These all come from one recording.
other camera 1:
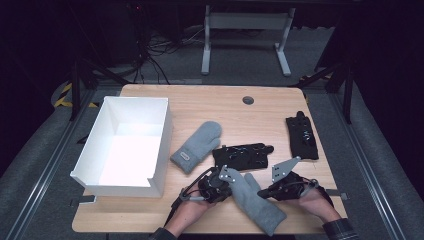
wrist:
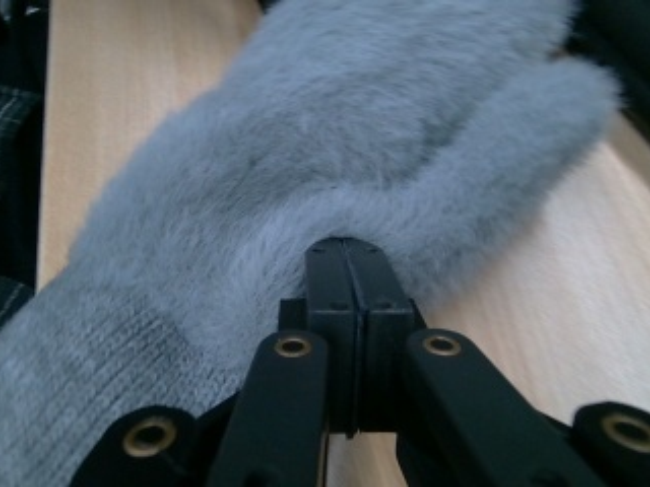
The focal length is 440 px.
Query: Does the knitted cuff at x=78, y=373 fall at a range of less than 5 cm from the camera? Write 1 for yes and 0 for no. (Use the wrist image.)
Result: 0
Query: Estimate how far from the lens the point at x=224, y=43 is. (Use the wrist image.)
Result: It's about 16.9 cm away.
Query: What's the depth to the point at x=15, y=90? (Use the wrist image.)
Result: Roughly 27.0 cm.
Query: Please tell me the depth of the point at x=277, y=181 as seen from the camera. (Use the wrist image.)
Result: It's 13.2 cm away.
